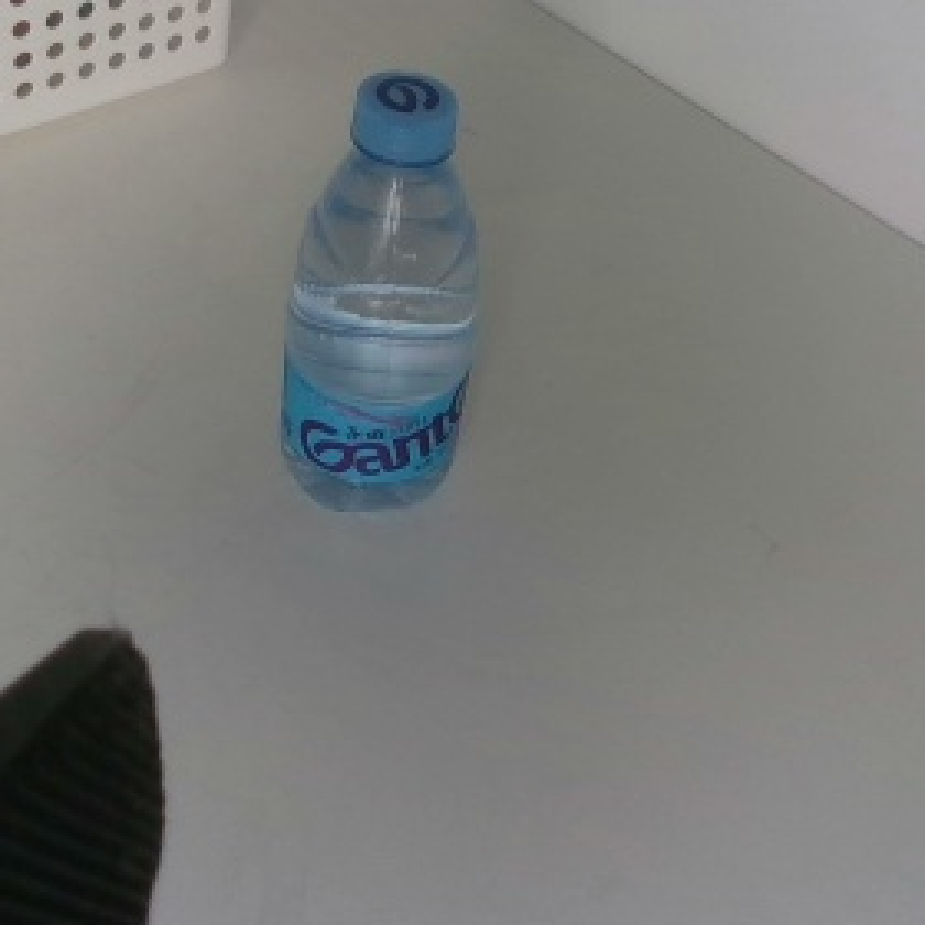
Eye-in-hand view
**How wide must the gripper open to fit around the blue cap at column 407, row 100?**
31mm

